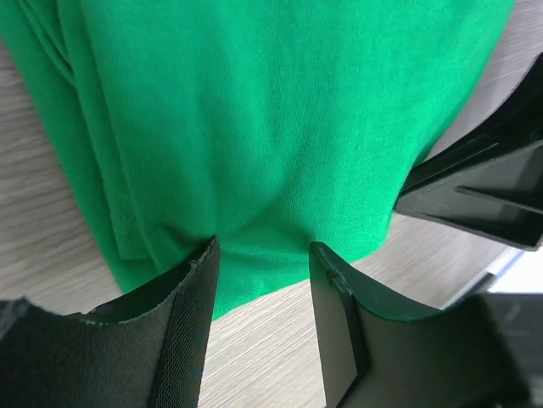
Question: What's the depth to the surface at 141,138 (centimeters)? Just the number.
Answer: 10

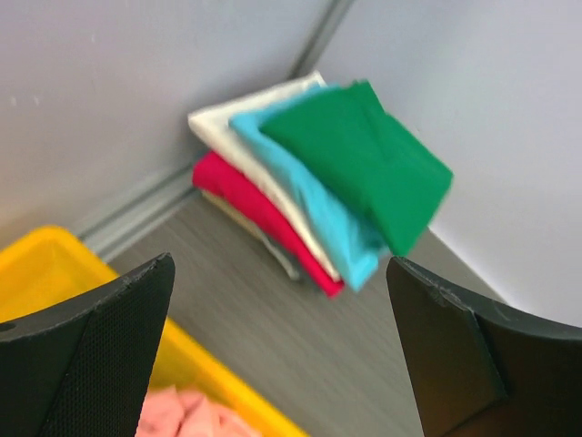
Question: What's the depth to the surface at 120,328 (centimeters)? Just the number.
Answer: 10

